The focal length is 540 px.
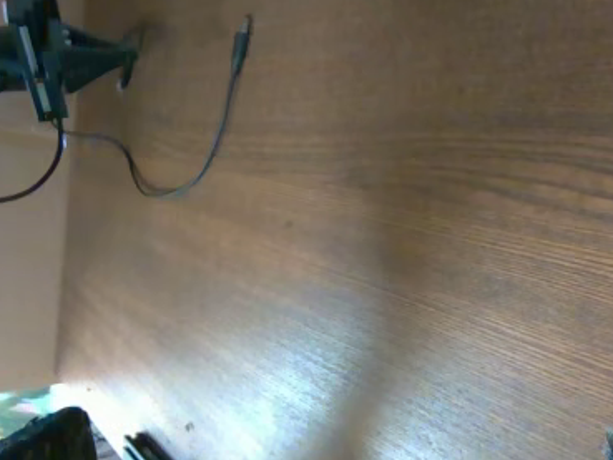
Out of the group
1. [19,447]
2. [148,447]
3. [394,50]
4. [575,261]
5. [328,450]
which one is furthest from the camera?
[148,447]

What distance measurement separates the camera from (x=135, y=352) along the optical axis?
66.3cm

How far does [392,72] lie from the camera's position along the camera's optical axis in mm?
350

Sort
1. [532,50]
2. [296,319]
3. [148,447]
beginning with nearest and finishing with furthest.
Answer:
[532,50] → [296,319] → [148,447]

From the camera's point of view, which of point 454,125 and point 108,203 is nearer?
point 454,125

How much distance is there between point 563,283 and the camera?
0.252 meters

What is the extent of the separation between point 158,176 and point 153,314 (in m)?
0.156

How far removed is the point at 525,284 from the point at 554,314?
2.1cm

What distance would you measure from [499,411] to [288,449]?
0.198 meters

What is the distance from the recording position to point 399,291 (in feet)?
1.106

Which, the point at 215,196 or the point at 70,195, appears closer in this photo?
the point at 215,196

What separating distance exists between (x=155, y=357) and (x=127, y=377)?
0.293ft

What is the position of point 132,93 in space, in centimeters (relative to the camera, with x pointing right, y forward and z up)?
(-21.7, 70.5, 17.1)

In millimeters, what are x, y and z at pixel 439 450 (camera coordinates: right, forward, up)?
(78, 306, -130)

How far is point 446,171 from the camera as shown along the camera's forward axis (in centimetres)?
31.3

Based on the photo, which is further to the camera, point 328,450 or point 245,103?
point 245,103

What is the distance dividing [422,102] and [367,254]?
105mm

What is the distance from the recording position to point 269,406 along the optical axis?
44.2 cm

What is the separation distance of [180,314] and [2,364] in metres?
0.472

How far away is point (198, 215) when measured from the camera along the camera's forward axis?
55.2cm

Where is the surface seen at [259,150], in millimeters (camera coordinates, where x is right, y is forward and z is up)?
(-38, 469, 68)

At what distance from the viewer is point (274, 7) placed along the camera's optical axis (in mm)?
461

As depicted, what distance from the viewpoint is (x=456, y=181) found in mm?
306
